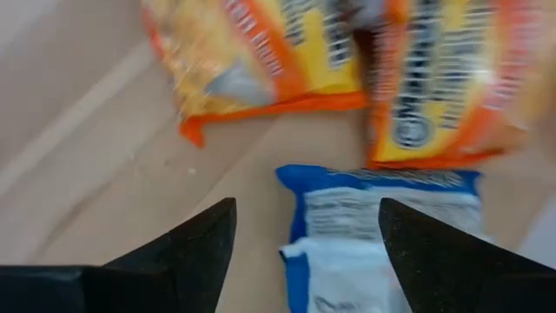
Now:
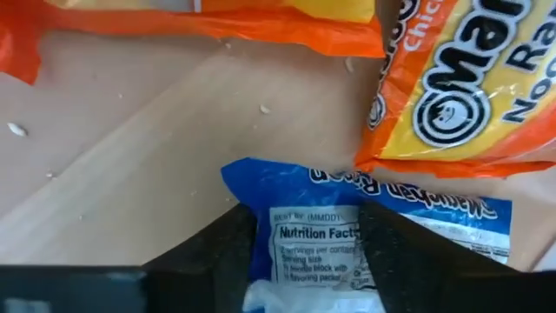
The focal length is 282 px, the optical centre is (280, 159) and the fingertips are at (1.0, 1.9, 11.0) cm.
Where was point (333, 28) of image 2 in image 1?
[337, 97]
